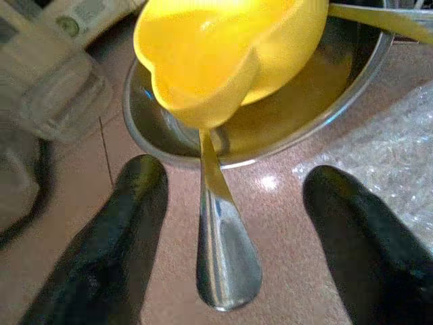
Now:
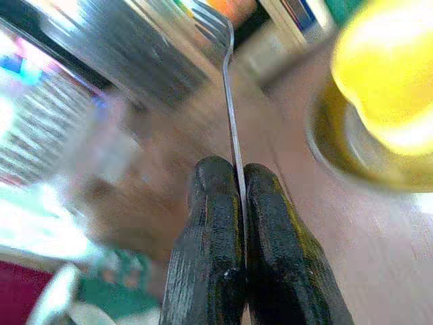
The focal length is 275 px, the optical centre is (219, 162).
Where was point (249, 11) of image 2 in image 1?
out of view
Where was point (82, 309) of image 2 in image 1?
out of view
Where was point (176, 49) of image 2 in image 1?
out of view
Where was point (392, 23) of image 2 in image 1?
out of view
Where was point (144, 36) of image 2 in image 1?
out of view
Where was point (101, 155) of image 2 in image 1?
out of view
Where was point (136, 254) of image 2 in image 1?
out of view
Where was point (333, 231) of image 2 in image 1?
hidden
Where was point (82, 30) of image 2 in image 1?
out of view
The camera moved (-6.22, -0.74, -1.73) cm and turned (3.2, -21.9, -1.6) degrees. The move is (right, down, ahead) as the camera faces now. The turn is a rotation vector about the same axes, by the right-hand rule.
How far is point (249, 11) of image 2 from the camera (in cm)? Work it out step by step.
In image 1: out of view, so can't triangulate
Depth ~ 25.7 cm
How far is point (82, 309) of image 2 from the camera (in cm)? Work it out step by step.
In image 1: out of view, so can't triangulate
Depth ~ 20.5 cm
